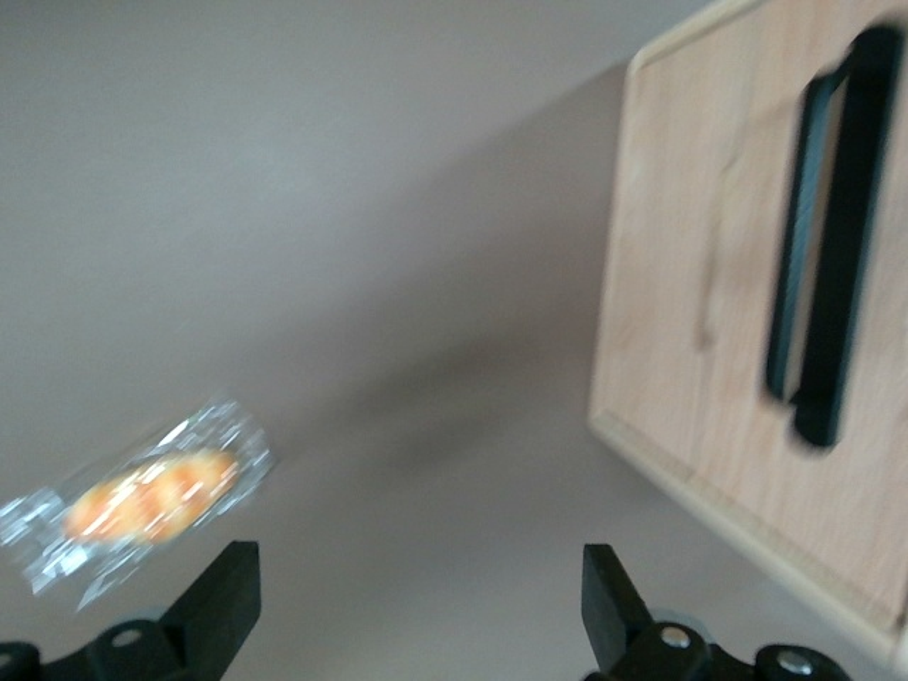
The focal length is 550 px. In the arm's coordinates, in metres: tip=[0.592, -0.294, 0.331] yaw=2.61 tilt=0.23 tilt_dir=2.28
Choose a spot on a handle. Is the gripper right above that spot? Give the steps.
Handle: at (849, 100)
Going straight down, the gripper lands at: (361, 324)
Offset right in the image ≈ 0.222 m
Offset up in the image ≈ 0.141 m
Image right, in the arm's axes = (cos(yaw), sin(yaw)) = (cos(2.61), sin(2.61)) = (-0.862, 0.507)
Image up, in the arm's axes = (-sin(yaw), cos(yaw)) = (-0.507, -0.862)
Move = offset right × image right + offset up × image up = 0.222 × (-0.862, 0.507) + 0.141 × (-0.507, -0.862) = (-0.263, -0.009) m
Goal = tip + move = (0.592, -0.294) + (-0.263, -0.009) = (0.329, -0.303) m
Length of the move = √((-0.263)² + (-0.009)²) = 0.263 m
Lined up (within 0.02 m)? 0.263 ≥ 0.02, so no
